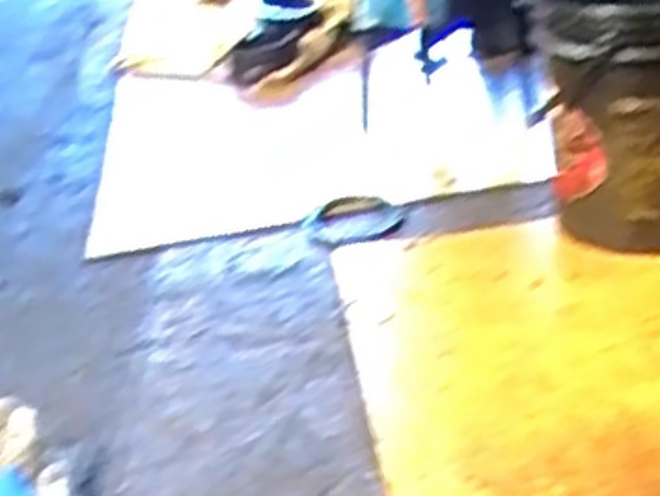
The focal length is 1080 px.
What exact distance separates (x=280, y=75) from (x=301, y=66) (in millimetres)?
70

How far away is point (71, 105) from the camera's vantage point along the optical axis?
2577mm

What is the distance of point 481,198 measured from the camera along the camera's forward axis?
1825mm

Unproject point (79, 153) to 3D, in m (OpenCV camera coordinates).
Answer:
(-0.549, -0.206, 2.337)

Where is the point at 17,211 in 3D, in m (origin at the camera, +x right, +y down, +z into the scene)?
(-0.620, -0.072, 2.121)

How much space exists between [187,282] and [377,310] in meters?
0.347

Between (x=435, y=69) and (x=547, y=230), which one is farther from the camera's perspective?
(x=435, y=69)

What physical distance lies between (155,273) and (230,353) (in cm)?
32.2

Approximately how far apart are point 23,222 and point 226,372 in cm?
79.4

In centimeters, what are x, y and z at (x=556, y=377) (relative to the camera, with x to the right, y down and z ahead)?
(28.7, 16.4, 138.3)

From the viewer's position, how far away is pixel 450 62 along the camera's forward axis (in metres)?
2.443

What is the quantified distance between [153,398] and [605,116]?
0.738 metres

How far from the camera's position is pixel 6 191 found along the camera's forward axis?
7.309ft

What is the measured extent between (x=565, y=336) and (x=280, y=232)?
58.4 centimetres

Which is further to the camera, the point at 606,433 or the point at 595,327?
the point at 595,327

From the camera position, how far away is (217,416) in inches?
56.51

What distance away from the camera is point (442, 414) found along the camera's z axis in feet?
4.460

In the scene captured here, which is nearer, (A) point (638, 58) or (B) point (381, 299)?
(A) point (638, 58)

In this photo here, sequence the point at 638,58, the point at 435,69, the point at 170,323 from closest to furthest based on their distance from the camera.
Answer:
the point at 638,58 < the point at 170,323 < the point at 435,69

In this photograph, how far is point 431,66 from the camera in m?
2.415

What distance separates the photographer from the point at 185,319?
63.53 inches

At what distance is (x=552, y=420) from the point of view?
4.325 ft

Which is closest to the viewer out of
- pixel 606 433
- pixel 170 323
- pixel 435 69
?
pixel 606 433
